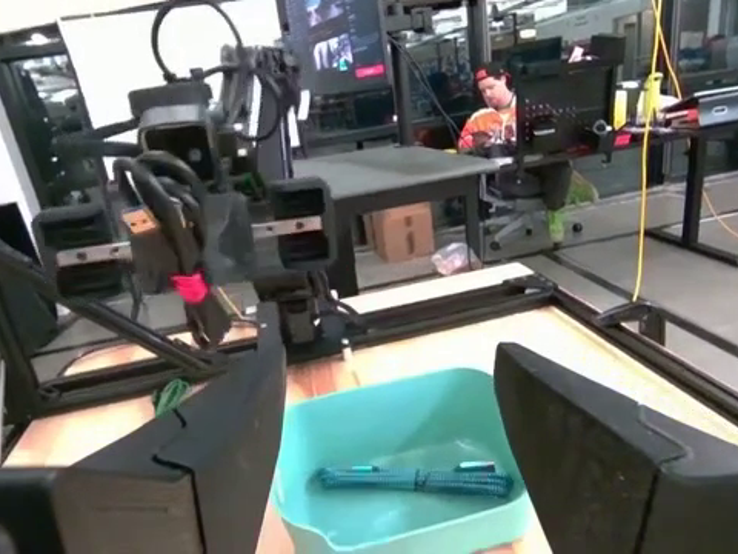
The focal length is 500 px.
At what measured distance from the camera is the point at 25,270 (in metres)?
0.554

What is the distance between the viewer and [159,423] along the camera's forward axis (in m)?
0.068

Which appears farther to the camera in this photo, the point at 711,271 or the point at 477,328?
the point at 711,271

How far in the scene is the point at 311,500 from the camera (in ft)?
1.416

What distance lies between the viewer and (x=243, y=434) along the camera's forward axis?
0.242ft

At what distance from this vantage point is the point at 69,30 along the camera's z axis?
2.505 metres

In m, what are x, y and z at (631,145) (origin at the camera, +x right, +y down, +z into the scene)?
(1.236, -0.621, 2.390)

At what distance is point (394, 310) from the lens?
0.755 m

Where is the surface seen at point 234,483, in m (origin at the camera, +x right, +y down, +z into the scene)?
(-0.020, 0.030, 0.071)

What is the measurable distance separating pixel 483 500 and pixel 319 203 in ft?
0.912

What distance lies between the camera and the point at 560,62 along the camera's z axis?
2.151 meters

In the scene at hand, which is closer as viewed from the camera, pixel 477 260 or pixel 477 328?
pixel 477 328

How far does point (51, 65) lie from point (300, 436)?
3.490m

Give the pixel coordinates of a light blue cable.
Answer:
(417, 480)

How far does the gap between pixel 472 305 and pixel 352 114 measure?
294.6cm

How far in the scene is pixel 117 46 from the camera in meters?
2.584

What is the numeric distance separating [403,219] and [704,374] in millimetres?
2881
